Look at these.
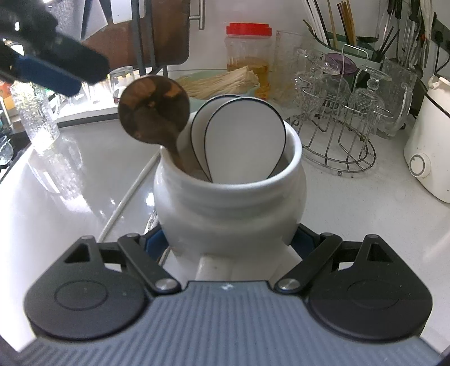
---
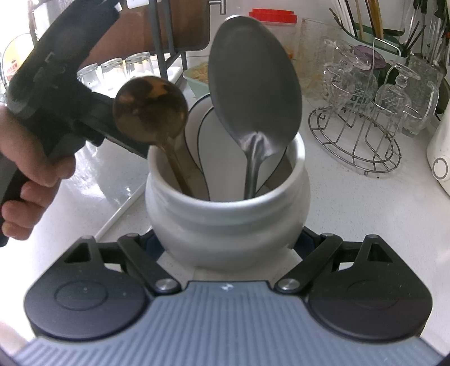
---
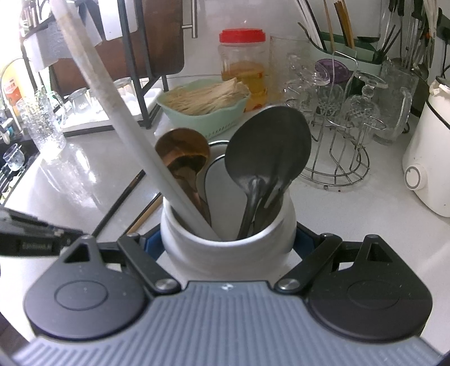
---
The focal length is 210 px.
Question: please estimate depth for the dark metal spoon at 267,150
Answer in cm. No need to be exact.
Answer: 9

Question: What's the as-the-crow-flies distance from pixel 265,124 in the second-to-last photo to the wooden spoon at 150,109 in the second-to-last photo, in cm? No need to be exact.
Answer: 4

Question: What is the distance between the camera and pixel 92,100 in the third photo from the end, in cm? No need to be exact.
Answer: 38

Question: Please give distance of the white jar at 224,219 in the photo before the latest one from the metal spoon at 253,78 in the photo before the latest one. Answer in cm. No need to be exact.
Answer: 5

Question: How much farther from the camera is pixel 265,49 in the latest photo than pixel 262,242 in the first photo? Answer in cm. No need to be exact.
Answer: 26

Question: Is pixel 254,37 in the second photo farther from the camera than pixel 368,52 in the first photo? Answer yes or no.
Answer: no

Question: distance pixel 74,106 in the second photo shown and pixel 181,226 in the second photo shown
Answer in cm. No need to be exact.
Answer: 10

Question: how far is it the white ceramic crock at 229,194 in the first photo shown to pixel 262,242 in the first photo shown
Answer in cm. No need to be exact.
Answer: 3

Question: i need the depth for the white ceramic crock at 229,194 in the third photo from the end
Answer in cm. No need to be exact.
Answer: 7

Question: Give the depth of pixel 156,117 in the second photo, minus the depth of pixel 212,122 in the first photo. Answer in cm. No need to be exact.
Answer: -2

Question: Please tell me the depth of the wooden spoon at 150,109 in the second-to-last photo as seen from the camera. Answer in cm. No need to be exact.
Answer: 7

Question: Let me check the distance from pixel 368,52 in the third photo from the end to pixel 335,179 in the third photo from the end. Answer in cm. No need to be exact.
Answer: 34

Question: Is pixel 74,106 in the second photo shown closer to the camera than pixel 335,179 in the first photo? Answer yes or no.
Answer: yes

